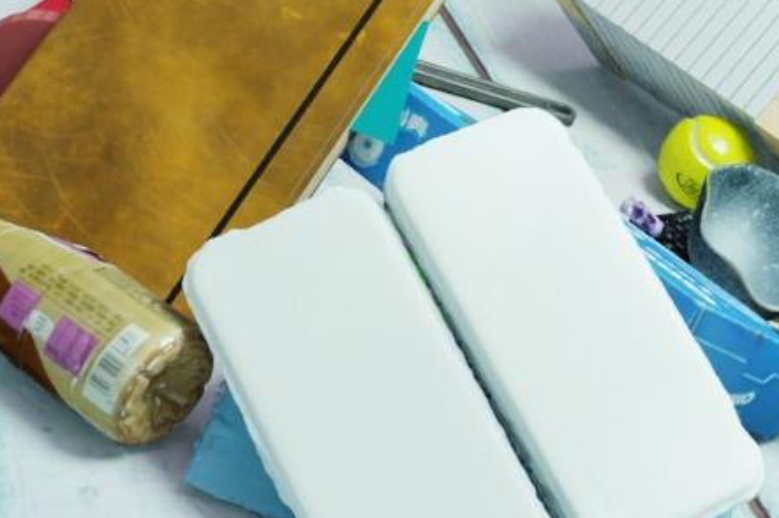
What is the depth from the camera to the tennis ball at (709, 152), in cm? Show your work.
Edges: (662, 183), (735, 127)
Real span across the line of sight ≈ 6.4 cm
Span in pixels = √((735 − 662)² + (183 − 127)²) = 92 px
Focal length ≈ 1620 px
Distance from the camera = focal length × real span / span in pixels = 1620 × 6.4 / 92 = 112.7 cm
